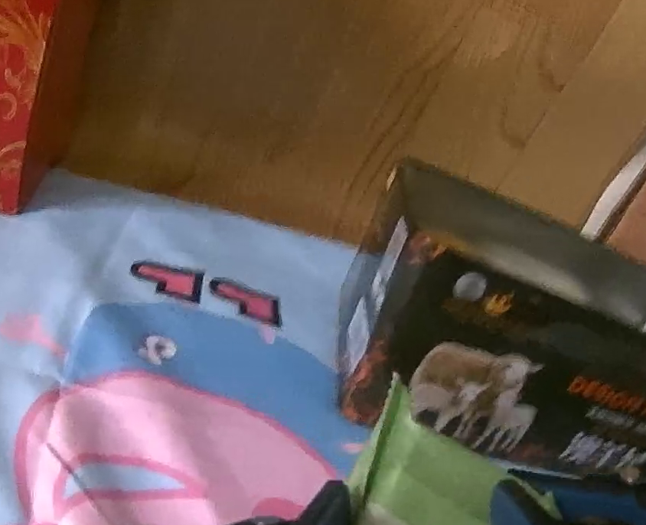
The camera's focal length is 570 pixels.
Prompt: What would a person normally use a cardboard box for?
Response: It is normally used to hold, store or carry things.

Prompt: What's the distance from my viewpoint to the open black box seen at (569, 373) in cm?
Response: From the viewpoint of this photo, the open black box seen at (569, 373) is 21.2 cm away.

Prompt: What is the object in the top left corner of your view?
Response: It is part of a red box with a golden-orange swirling pattern.

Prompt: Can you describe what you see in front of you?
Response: I see a black box with a picture of sheep on it and a green packet beside a pale blue cloth with a pink and blue cartoon design, with a wooden surface behind and part of a red box at the left.

